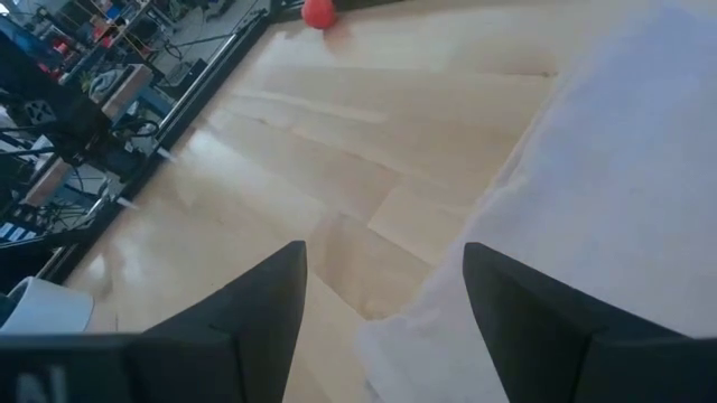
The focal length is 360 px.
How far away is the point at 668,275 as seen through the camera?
134mm

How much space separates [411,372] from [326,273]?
0.099 meters

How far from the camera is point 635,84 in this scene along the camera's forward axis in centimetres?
16.3

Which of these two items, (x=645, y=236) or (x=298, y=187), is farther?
(x=298, y=187)

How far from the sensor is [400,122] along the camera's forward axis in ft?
0.955

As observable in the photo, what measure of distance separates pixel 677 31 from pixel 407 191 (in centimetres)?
15.5

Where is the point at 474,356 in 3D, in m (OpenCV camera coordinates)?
(0.052, 0.070, 0.160)

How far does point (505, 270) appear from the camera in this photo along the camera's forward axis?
8.3 centimetres

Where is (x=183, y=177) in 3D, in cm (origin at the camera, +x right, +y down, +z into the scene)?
(-25.9, -3.3, 53.8)

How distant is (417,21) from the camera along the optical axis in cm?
36.0

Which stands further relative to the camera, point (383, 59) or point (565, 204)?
point (383, 59)

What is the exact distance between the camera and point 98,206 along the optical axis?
670mm

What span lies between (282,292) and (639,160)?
0.531ft

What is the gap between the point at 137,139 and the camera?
2.165 feet

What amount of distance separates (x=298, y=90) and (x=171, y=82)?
2250 mm

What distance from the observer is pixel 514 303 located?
7.7 cm

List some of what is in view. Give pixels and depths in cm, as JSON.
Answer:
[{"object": "cloth", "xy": [605, 191], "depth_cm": 15.9}]

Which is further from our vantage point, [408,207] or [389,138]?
[389,138]
